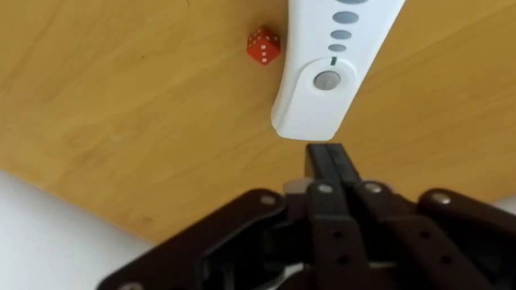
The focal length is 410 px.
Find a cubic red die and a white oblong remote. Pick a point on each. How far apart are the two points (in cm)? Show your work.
Cubic red die: at (264, 44), depth: about 24.5 cm
White oblong remote: at (336, 41), depth: about 21.9 cm
Gap across the image: about 3.8 cm
Depth gap = 24.5 - 21.9 = 2.6 cm
Straight-line distance = sqrt(gap across the image^2 + depth gap^2) = sqrt(3.8^2 + 2.6^2) = 4.6 cm
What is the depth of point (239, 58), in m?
0.270
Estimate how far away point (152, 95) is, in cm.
29.6
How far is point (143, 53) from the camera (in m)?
0.268
